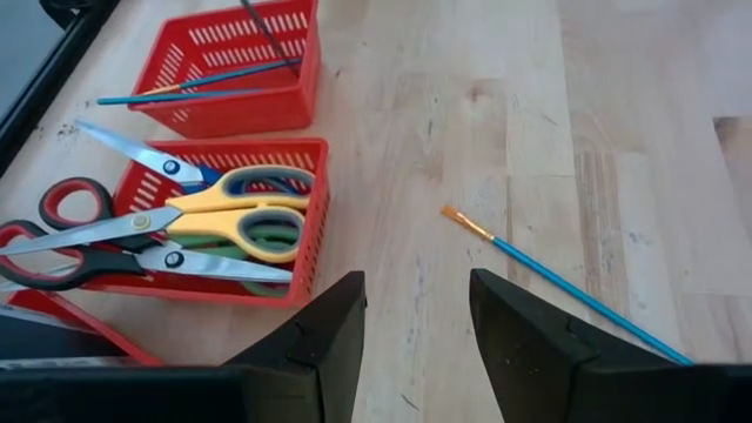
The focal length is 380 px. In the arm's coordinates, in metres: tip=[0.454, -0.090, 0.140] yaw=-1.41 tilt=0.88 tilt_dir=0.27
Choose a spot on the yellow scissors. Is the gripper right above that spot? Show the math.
Yellow scissors: at (217, 212)
Spot straight below the gripper: (428, 363)
Offset right in the image ≈ -0.130 m
Offset up in the image ≈ 0.088 m
Image right, in the arm's axes = (cos(yaw), sin(yaw)) = (cos(-1.41), sin(-1.41)) = (0.160, -0.987)
Image up, in the arm's axes = (-sin(yaw), cos(yaw)) = (0.987, 0.160)
Move = offset right × image right + offset up × image up = -0.130 × (0.160, -0.987) + 0.088 × (0.987, 0.160) = (0.066, 0.142) m
New position = tip + move = (0.454, -0.090) + (0.066, 0.142) = (0.520, 0.052) m
Distance to move = √(0.066² + 0.142²) = 0.157 m
Lined up (within 0.02 m)? 0.157 ≥ 0.02, so no
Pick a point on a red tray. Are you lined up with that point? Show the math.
Red tray: at (213, 42)
Spot straight below the gripper: (428, 363)
Offset right in the image ≈ -0.188 m
Offset up in the image ≈ 0.292 m
Image right, in the arm's axes = (cos(yaw), sin(yaw)) = (cos(-1.41), sin(-1.41)) = (0.160, -0.987)
Image up, in the arm's axes = (-sin(yaw), cos(yaw)) = (0.987, 0.160)
Move = offset right × image right + offset up × image up = -0.188 × (0.160, -0.987) + 0.292 × (0.987, 0.160) = (0.258, 0.232) m
New position = tip + move = (0.454, -0.090) + (0.258, 0.232) = (0.712, 0.142) m
Distance to move = √(0.258² + 0.232²) = 0.347 m
Lined up (within 0.02 m)? 0.347 ≥ 0.02, so no
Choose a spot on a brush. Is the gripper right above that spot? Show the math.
Brush: at (450, 212)
Spot straight below the gripper: (428, 363)
Offset right in the image ≈ 0.023 m
Offset up in the image ≈ 0.102 m
Image right, in the arm's axes = (cos(yaw), sin(yaw)) = (cos(-1.41), sin(-1.41)) = (0.160, -0.987)
Image up, in the arm's axes = (-sin(yaw), cos(yaw)) = (0.987, 0.160)
Move = offset right × image right + offset up × image up = 0.023 × (0.160, -0.987) + 0.102 × (0.987, 0.160) = (0.104, -0.006) m
New position = tip + move = (0.454, -0.090) + (0.104, -0.006) = (0.558, -0.096) m
Distance to move = √(0.104² + (-0.006)²) = 0.104 m
Lined up (within 0.02 m)? 0.104 ≥ 0.02, so no
